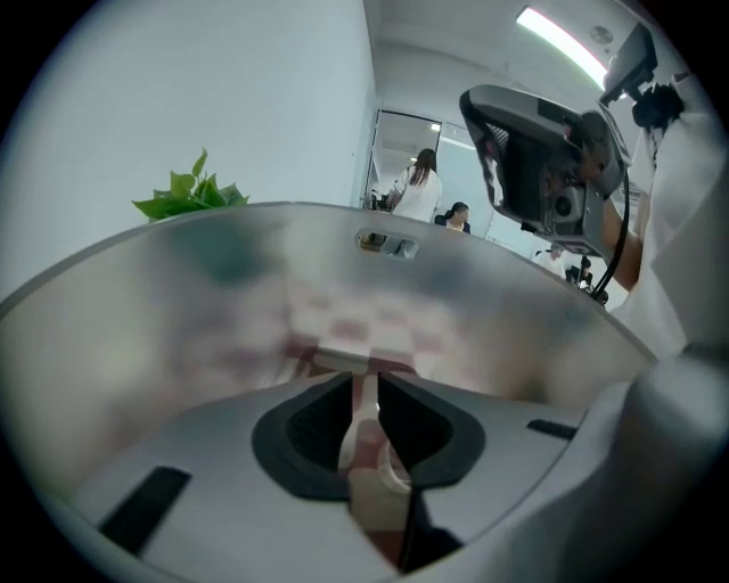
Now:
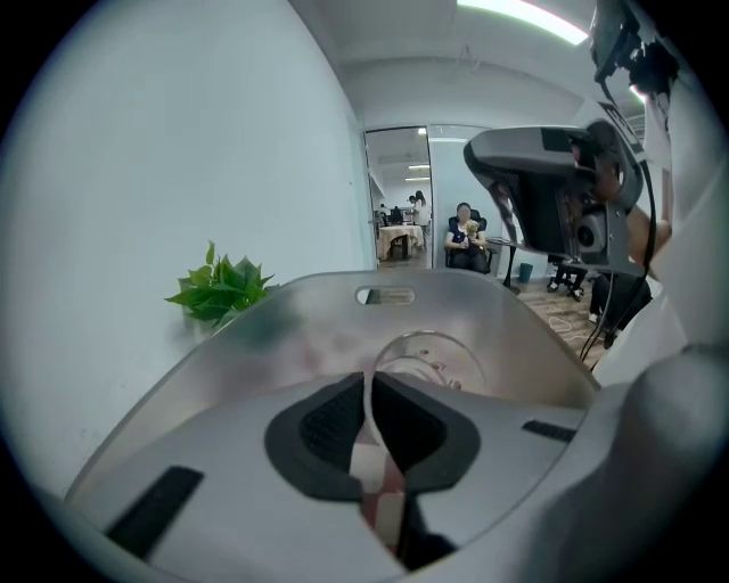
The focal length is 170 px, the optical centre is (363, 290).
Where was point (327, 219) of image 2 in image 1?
[321, 181]
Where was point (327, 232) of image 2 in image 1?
[318, 195]
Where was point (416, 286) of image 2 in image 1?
[422, 239]
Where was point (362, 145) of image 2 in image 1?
[373, 122]
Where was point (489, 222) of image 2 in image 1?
[474, 231]
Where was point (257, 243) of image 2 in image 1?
[247, 179]
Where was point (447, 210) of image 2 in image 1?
[438, 208]
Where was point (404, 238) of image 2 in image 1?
hidden
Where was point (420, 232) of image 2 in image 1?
hidden
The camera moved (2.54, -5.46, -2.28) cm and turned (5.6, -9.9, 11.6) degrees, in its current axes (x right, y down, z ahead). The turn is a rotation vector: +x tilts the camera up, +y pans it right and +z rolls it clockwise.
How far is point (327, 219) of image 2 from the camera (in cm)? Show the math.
Same point in image 1: (321, 181)
Lens distortion: too large to triangulate
Estimated depth ~ 95.5 cm
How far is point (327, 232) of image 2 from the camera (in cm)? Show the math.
Same point in image 1: (318, 195)
Lens distortion: too large to triangulate
Estimated depth ~ 95.1 cm
